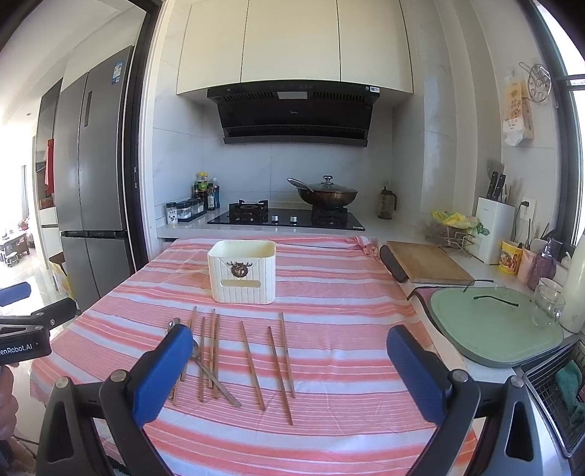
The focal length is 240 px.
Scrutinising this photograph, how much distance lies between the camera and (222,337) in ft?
1.397

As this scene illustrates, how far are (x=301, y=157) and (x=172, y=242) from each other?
3.013ft

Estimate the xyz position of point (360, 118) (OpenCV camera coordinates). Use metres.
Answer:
(0.381, -0.681, 1.175)

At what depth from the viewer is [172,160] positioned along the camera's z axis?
1.116m

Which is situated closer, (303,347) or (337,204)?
(303,347)

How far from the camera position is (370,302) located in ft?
1.831

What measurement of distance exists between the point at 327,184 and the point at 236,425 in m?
1.120

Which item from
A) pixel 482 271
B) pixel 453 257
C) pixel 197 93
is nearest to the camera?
pixel 482 271

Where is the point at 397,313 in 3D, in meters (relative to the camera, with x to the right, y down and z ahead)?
(0.250, 0.175, 0.499)

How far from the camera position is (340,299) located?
576mm

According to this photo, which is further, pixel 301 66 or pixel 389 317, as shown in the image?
pixel 301 66

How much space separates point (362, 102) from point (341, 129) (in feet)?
0.693

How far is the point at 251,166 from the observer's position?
4.842 ft

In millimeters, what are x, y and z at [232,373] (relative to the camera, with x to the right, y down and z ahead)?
(-101, 225, 337)

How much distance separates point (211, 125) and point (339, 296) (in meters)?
1.404

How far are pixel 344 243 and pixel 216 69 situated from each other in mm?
1103

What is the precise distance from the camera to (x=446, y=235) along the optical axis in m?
0.818

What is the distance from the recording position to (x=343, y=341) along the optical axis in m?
0.428

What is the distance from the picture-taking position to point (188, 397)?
27.4 cm

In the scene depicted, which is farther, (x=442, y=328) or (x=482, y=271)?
(x=482, y=271)

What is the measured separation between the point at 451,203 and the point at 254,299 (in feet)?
3.280

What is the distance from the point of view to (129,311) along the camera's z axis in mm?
470

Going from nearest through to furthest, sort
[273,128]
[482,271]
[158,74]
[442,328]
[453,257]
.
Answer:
[442,328], [482,271], [453,257], [158,74], [273,128]
